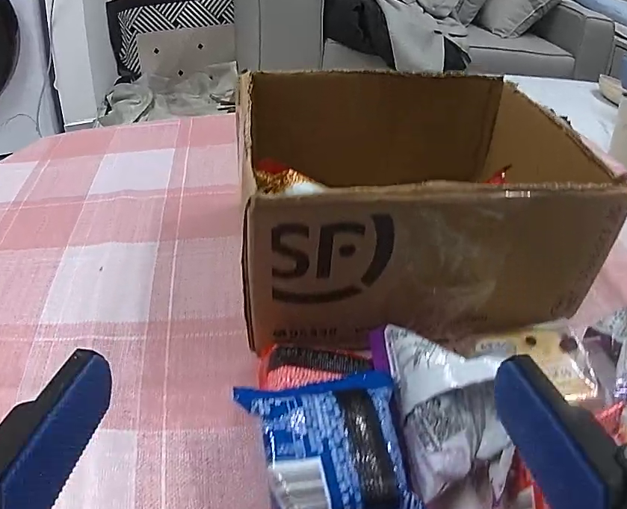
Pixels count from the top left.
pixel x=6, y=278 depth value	0.329 m
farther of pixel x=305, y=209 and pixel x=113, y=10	pixel x=113, y=10
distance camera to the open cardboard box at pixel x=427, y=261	0.228 m
